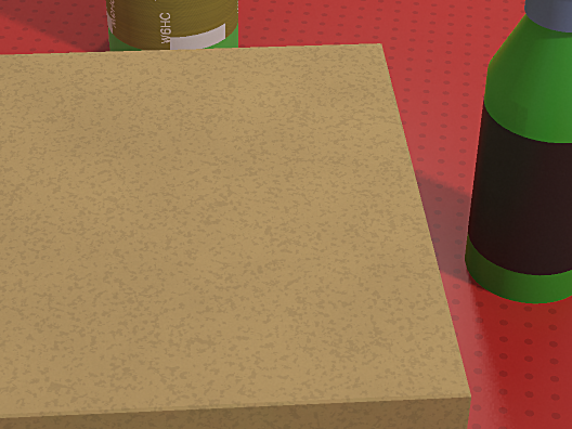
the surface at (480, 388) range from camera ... 51.4 cm.
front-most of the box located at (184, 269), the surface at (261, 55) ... The box located at (184, 269).
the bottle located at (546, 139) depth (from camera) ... 50.3 cm.
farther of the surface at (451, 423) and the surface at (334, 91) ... The surface at (334, 91).
